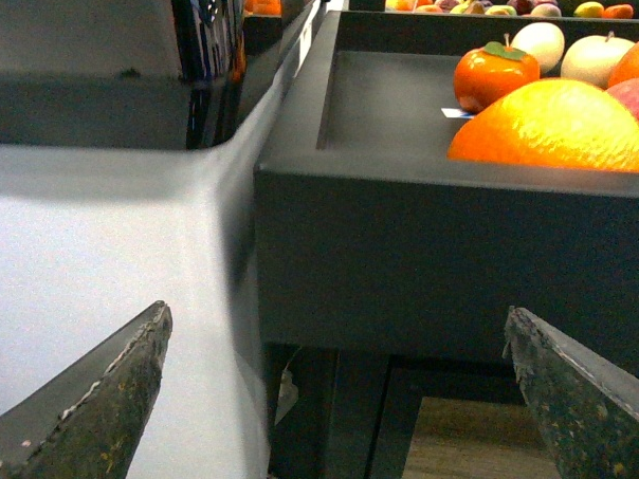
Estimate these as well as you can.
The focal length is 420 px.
> From the tips of the fingers, how far is it to the big orange at (549, 126)? Answer in a sentence.
The gap is 149 millimetres.
> In the image from the wrist camera, what shift lines the gripper up on the persimmon at (491, 74)? Answer in a sentence.
Slide 162 millimetres to the right and 3 millimetres up.
> Give me the range from the camera to the persimmon at (491, 74). Tell me briefly.
Somewhere near 373 millimetres.
